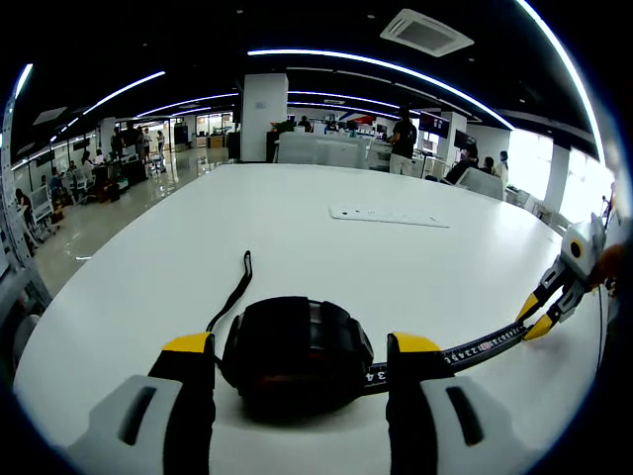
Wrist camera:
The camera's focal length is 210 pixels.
**Compute the norm of the vector from pixel <372, 134> to pixel <176, 171>. (in centimeters)**
515

**Pixel <433, 289> and pixel <425, 148>: distance (centimeters)?**
388

**Can you tell if pixel <304, 212> is closer to the camera than pixel <372, 134>? True or false?**
True.

**How much distance separates the camera from pixel <176, 171> (centimeters)?**
391

**Distance of pixel <425, 148> from camera < 700 cm? True or false?**
True.

